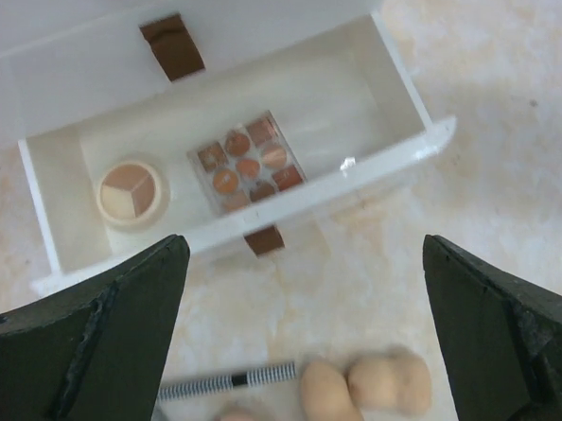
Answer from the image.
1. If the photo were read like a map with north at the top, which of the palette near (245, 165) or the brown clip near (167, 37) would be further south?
the palette
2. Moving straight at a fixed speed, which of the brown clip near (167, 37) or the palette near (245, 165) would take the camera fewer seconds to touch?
the brown clip
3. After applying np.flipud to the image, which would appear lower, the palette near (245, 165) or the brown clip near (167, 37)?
the brown clip
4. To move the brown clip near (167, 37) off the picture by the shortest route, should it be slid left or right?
left
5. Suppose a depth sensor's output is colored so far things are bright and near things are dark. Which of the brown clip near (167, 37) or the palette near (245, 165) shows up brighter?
the palette
